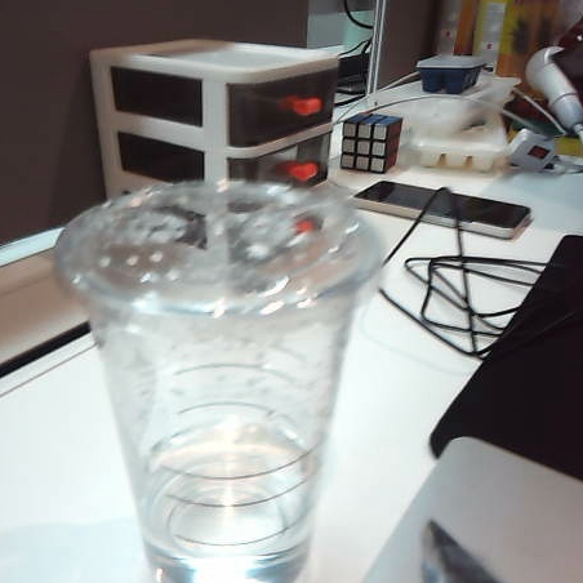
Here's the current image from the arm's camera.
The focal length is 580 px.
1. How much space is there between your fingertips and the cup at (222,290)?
approx 6.6 cm
